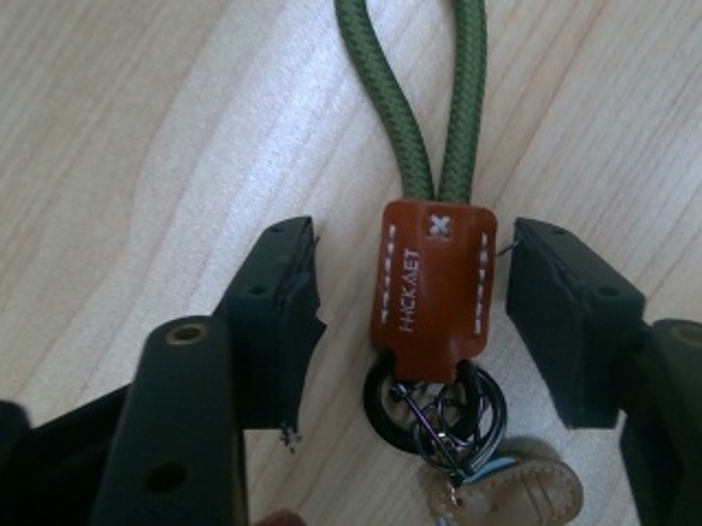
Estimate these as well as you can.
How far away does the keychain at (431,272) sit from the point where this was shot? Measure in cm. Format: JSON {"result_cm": 10.2}
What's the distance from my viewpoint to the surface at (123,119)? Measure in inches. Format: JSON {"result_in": 4.4}
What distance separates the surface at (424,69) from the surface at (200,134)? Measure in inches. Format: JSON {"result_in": 2.1}
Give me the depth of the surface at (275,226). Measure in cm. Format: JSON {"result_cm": 10.5}
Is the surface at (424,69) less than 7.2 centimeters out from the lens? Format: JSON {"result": false}
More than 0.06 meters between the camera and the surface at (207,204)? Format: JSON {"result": true}
